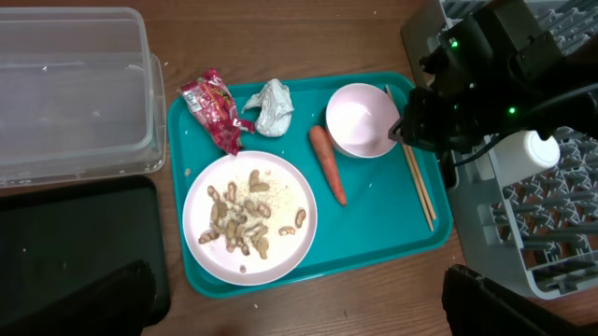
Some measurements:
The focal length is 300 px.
### How much reach is still needed along the approach axis to get level with the white plate at (231, 168)? In cm, please.
~32.8 centimeters.

### In the photo, does the red wrapper appear to the left of the hand? Reply YES or NO.
YES.

### Fingertips to the white bowl at (362, 112), what's the distance? In cm, please.
~43.1 centimeters.

### How far away along the pointing direction is the red wrapper from the gripper fingertips? In cm, please.
~37.0 centimeters.

